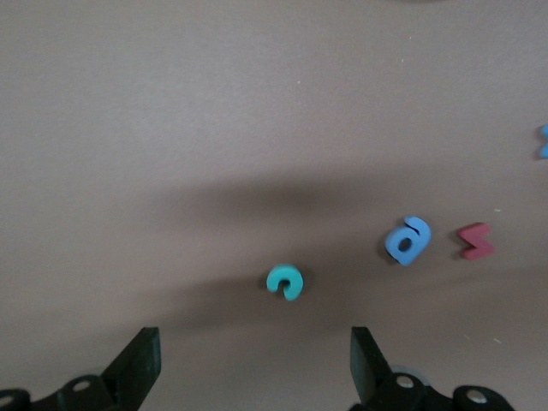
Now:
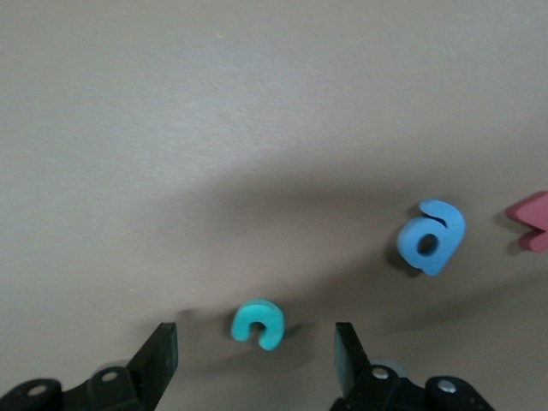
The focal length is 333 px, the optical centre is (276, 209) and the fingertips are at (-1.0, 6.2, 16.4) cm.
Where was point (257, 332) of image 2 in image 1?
[282, 287]
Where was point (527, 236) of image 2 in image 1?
[465, 249]
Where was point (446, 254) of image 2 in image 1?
[415, 253]
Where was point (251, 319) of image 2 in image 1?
[281, 276]
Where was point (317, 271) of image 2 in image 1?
[329, 250]
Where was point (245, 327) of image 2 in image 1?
[277, 281]
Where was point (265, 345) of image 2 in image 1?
[288, 296]
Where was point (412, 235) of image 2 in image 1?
[396, 237]
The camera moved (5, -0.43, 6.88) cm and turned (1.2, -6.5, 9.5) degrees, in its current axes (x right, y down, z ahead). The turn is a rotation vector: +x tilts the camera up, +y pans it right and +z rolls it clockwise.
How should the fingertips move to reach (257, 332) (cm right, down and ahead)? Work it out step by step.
Same point in image 1: (282, 287)
Lens distortion: small
With the camera's turn undone = (282, 287) rotated by (-1.2, 6.5, -9.5) degrees = (334, 290)
Disparity in x = 334 - 257 = 77 px
Pixels from centre = 334 - 276 = 58 px
Depth = (focal length · move right - pixels from centre · move ahead) / disparity = (333 · 5 - 58 · 6.88) / 77 = (1665 - 399.04) / 77 = 1265.96 / 77 = 16.4 cm
Right of the camera = (x - centre x) · depth / focal length = (257 - 276) · 16.4 / 333 = -0.9 cm
Down from the camera = (y - centre y) · depth / focal length = (332 - 209) · 16.4 / 333 = 6.1 cm
From the fingertips = (right, down, depth) - fingertips = (-0.9, 6.1, 16.4) - (-1.0, 6.2, 16.4) = (0.1, -0.1, 0.0) cm
Between the fingers? yes
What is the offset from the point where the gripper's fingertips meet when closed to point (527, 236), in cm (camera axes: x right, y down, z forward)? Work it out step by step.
Same point in image 1: (465, 249)
Lens distortion: small
With the camera's turn undone = (465, 249) rotated by (-1.2, 6.5, -9.5) degrees = (524, 222)
Disparity in y = 222 - 236 = -14 px
Pixels from centre = 222 - 209 = 13 px
Depth = (focal length · move down - pixels from centre · move ahead) / disparity = (333 · (-0.43) - 13 · 6.88) / (-14) = (-143.19 - 89.44) / (-14) = -232.63 / (-14) = 16.6 cm
Right of the camera = (x - centre x) · depth / focal length = (527 - 276) · 16.6 / 333 = 12.5 cm
Down from the camera = (y - centre y) · depth / focal length = (236 - 209) · 16.6 / 333 = 1.3 cm
From the fingertips = (right, down, depth) - fingertips = (12.5, 1.3, 16.6) - (-1.0, 6.2, 16.4) = (13.5, -4.9, 0.2) cm
Between the fingers? no
